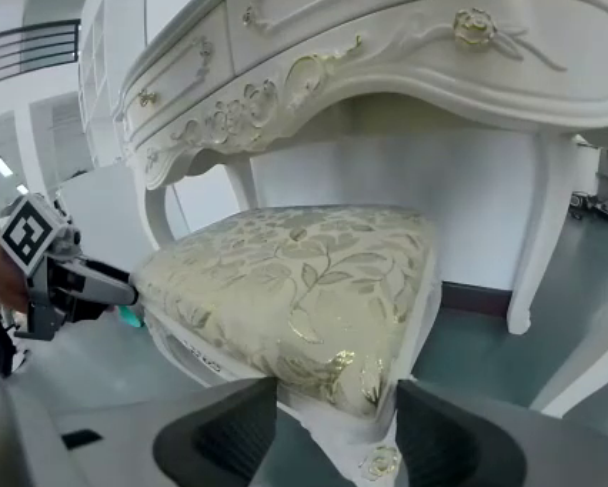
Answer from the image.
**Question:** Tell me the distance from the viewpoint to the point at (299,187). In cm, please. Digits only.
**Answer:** 73.6

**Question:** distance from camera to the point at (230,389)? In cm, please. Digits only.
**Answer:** 7.1

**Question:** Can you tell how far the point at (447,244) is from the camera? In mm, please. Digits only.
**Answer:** 528

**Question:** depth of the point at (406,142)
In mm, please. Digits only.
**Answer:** 487

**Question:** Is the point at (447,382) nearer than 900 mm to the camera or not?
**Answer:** yes

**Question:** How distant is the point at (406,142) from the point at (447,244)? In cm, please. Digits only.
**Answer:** 30.2

